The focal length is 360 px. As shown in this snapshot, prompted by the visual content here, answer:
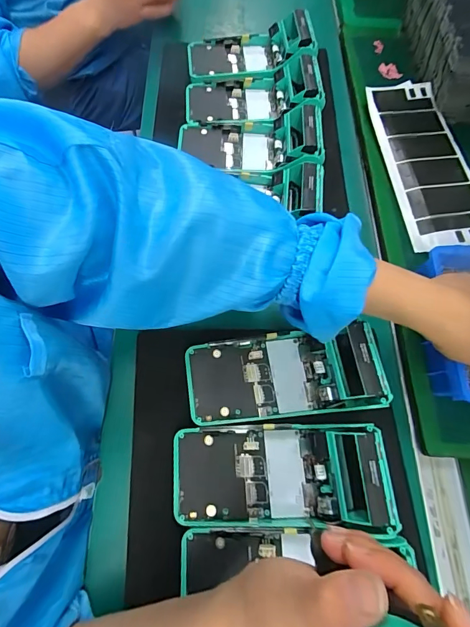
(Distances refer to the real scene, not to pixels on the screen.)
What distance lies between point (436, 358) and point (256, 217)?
0.261 m

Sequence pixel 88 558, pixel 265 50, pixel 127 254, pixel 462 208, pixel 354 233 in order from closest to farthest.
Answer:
pixel 127 254, pixel 354 233, pixel 88 558, pixel 462 208, pixel 265 50

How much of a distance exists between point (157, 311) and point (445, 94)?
1.536 ft

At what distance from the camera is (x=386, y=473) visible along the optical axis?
1.027ft

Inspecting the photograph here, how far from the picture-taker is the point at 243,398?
0.364 meters

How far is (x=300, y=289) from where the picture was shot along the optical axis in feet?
0.926

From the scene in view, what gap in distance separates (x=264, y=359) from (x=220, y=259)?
0.148 m

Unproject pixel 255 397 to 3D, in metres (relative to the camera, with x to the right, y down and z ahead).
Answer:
(0.016, 0.076, 0.368)

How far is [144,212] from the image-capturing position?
9.31 inches

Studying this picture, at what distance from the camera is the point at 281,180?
40.4 centimetres

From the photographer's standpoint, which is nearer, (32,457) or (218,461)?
(32,457)

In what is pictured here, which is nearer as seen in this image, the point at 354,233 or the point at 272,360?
the point at 354,233

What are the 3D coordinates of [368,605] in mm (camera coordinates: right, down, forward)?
(49, 111, 168)

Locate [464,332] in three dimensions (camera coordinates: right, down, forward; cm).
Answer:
(17.3, 1.0, 31.0)

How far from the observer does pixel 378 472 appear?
12.27 inches

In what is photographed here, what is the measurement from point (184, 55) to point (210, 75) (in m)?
0.079

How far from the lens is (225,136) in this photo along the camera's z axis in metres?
0.442

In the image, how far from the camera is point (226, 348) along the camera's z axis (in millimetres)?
370

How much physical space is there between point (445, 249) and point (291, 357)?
190 mm

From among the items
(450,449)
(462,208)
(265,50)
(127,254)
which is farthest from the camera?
(265,50)

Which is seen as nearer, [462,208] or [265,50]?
[462,208]

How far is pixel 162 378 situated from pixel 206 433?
6.2 cm

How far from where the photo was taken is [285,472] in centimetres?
35.7
